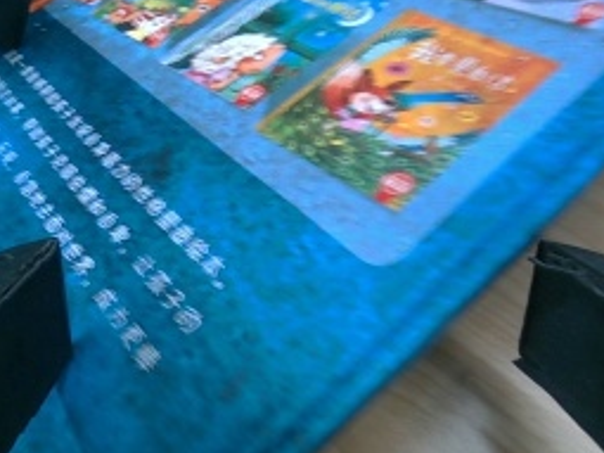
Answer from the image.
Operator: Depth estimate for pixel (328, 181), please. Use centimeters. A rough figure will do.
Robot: 11 cm.
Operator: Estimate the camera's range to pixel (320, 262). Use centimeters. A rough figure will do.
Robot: 10 cm.
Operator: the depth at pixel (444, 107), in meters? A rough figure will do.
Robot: 0.11 m.
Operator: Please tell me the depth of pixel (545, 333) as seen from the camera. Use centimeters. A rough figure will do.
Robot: 9 cm.
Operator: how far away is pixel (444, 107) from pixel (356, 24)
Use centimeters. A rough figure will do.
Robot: 4 cm.
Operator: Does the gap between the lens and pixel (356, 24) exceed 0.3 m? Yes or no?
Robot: No.
